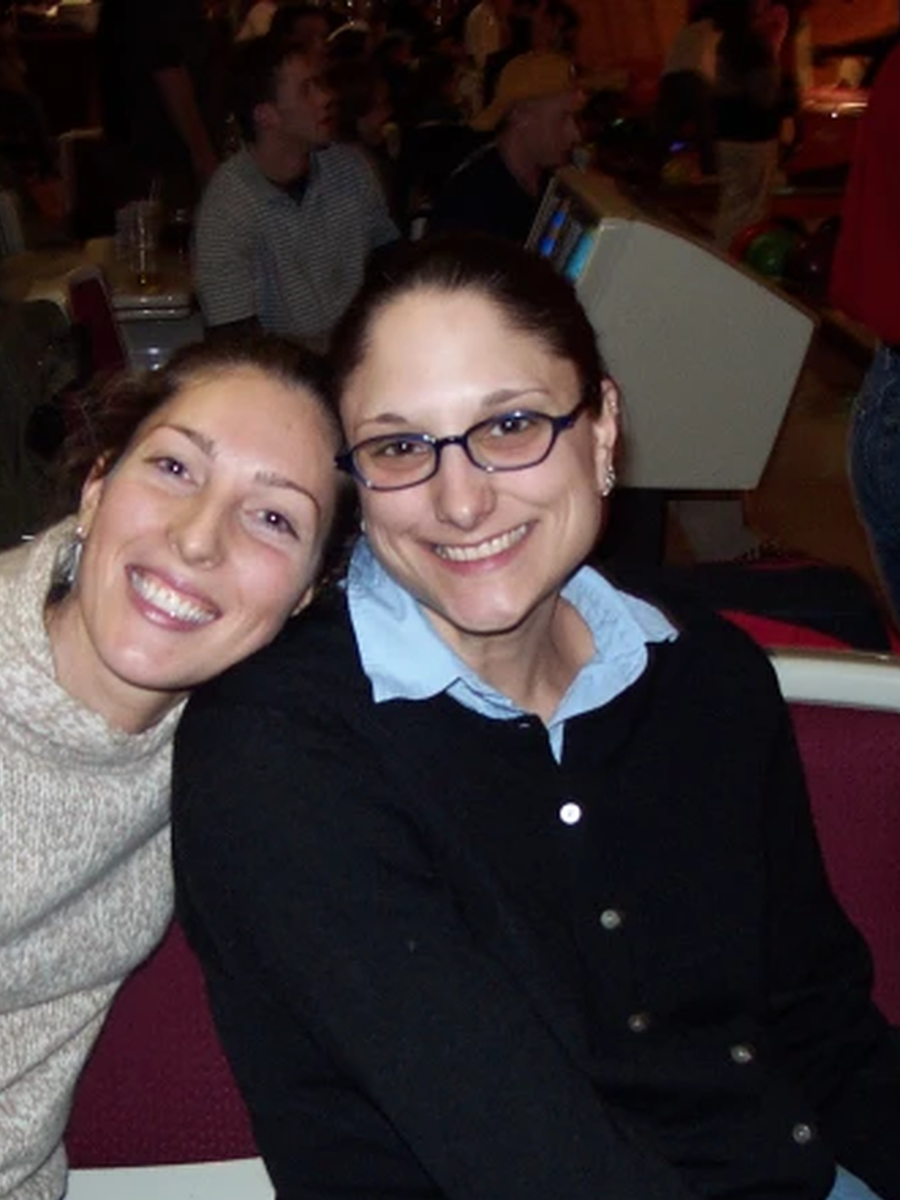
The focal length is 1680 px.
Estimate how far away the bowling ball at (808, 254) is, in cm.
757.4
